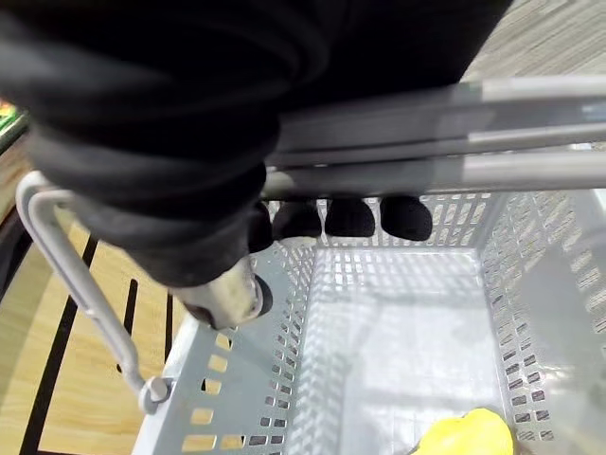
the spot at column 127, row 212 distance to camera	55 mm.
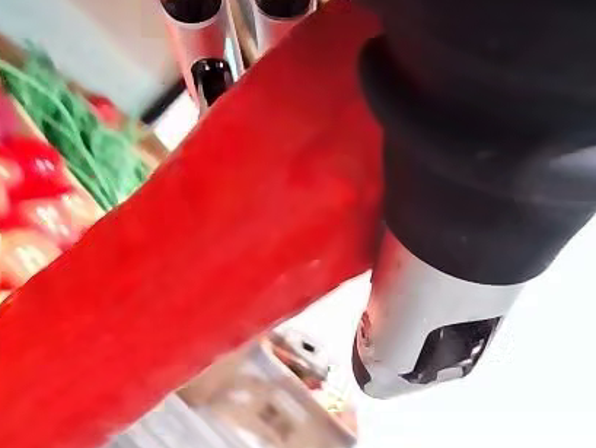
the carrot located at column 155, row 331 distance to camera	110 mm.
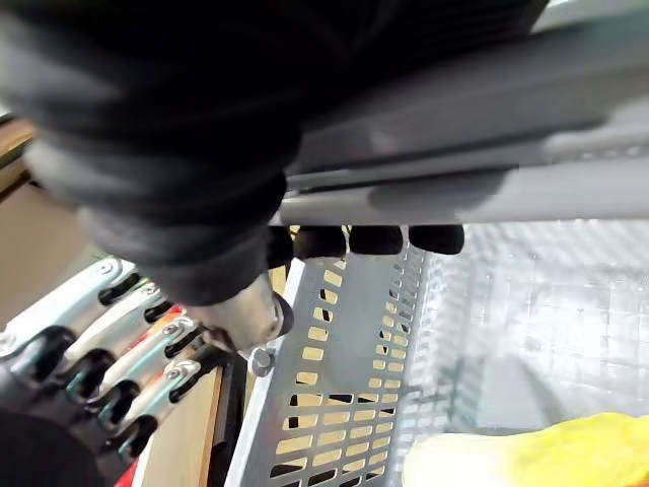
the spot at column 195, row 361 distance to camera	185 mm.
